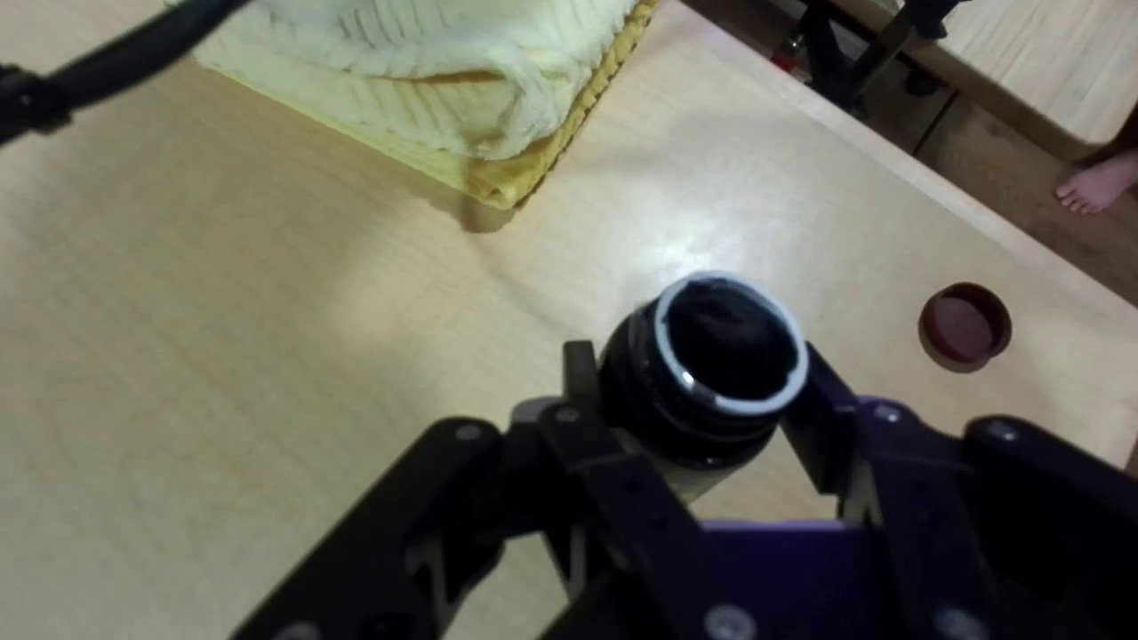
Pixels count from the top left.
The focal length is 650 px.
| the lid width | 0.045 m |
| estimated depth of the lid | 0.330 m |
